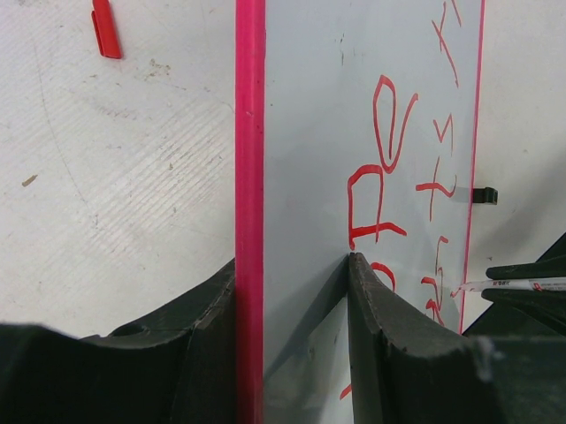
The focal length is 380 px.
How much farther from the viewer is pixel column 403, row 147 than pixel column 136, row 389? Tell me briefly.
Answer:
137 mm more distance.
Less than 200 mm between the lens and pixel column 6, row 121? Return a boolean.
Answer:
False
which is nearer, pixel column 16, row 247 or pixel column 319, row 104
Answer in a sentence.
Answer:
It's pixel column 319, row 104.
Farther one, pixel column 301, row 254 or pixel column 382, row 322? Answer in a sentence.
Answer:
Pixel column 301, row 254 lies farther out.
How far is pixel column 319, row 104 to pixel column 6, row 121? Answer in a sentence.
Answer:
I'd say 266 mm.
